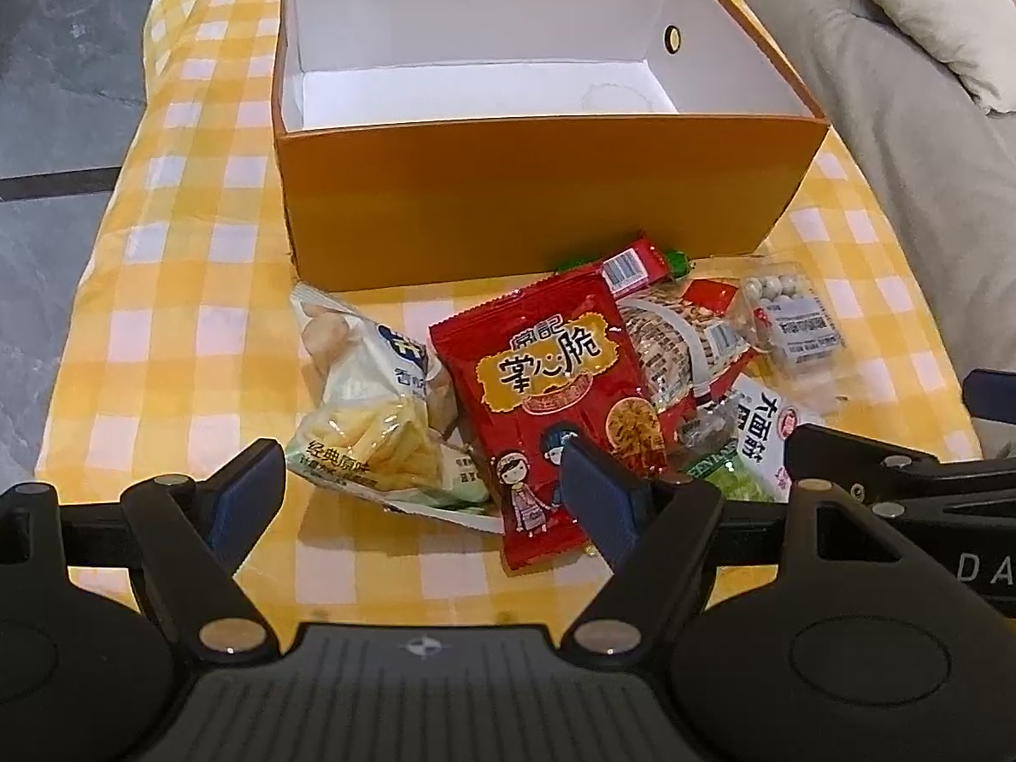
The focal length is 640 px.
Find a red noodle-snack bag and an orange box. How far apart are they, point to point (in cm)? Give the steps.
Red noodle-snack bag: at (548, 401), depth ≈ 27.2 cm
Orange box: at (531, 180), depth ≈ 30.0 cm
Difference across the image ≈ 10.1 cm
Depth difference = 30.0 − 27.2 = 2.8 cm
Straight-line distance = √(difference across the image² + depth difference²) = √(10.1² + 2.8²) = 10.5 cm
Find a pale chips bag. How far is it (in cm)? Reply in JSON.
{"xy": [370, 413], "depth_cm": 24.1}
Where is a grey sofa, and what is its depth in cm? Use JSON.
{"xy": [934, 156], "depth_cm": 51.6}
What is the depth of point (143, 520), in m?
0.083
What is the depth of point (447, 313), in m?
0.347
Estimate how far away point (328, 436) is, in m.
0.237
